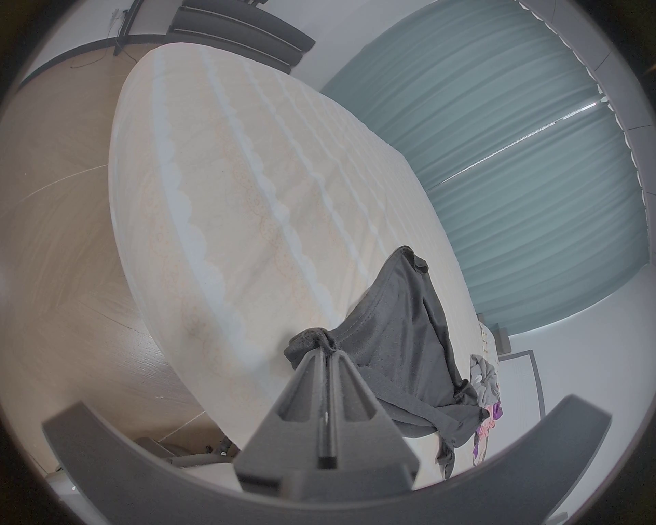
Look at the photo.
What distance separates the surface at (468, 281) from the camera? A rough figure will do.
approximately 138 centimetres

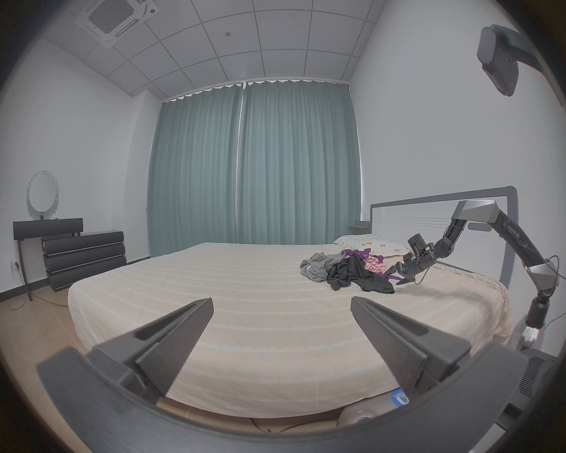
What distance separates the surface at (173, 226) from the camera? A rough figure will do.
approximately 204 centimetres

